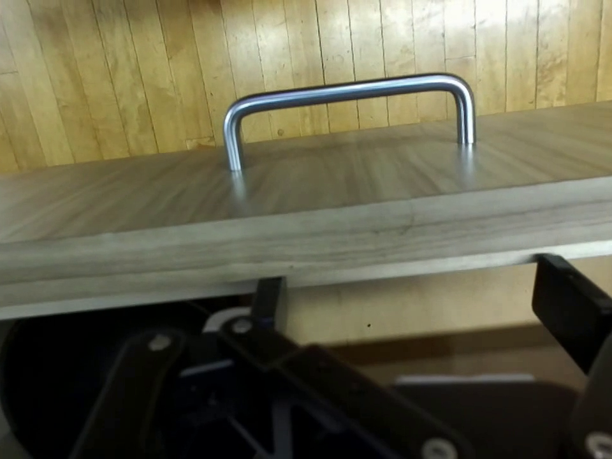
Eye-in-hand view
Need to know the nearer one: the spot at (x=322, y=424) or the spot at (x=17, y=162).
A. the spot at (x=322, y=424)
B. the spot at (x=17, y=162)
A. the spot at (x=322, y=424)
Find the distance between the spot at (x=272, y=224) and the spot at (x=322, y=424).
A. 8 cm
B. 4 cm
A. 8 cm
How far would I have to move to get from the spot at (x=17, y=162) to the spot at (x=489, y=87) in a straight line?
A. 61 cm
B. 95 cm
B. 95 cm
